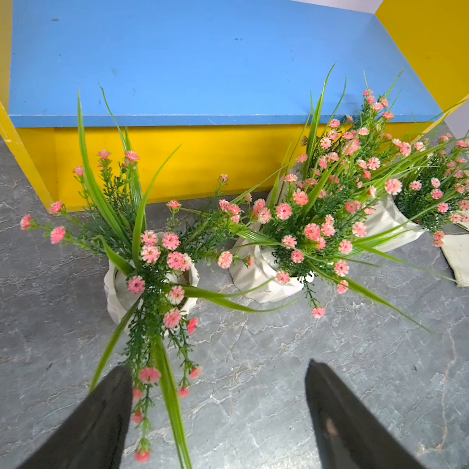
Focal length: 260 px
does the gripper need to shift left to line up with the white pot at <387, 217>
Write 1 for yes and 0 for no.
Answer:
0
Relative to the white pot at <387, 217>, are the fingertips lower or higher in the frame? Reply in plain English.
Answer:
The fingertips are lower in the frame.
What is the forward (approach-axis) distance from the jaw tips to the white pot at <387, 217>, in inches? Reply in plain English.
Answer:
The forward offset of the white pot at <387, 217> from the gripper's fingertips along the approach axis is 10.5 in.
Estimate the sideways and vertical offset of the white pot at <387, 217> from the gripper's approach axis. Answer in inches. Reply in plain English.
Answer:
To center the white pot at <387, 217> on the tool axis, the gripper moves 9.3 in right and 2.3 in down.
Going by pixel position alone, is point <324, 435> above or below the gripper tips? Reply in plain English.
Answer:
In the picture, point <324, 435> is below the gripper tips.
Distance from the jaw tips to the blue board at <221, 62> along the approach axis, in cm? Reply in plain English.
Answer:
For the fingertips to be even with the blue board at <221, 62>, the arm must advance 26.1 cm.
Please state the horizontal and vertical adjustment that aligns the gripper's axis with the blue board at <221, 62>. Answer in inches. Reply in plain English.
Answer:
The alignment correction needed for the blue board at <221, 62> in the tool frame is 0.3 in right and 4.4 in up.
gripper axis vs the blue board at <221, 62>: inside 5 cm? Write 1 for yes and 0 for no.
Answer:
0
